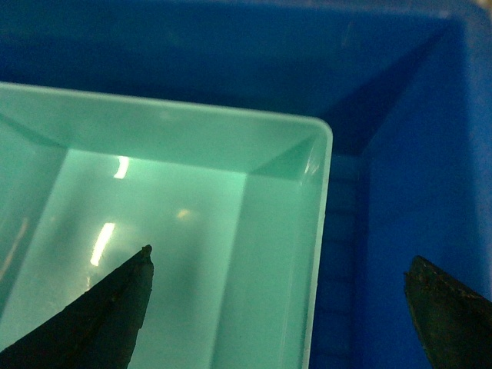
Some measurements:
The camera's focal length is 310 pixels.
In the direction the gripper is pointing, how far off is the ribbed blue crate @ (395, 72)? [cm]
12.9 cm.
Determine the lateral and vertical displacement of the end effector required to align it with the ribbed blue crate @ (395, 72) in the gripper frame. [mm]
Right by 80 mm / up by 38 mm.
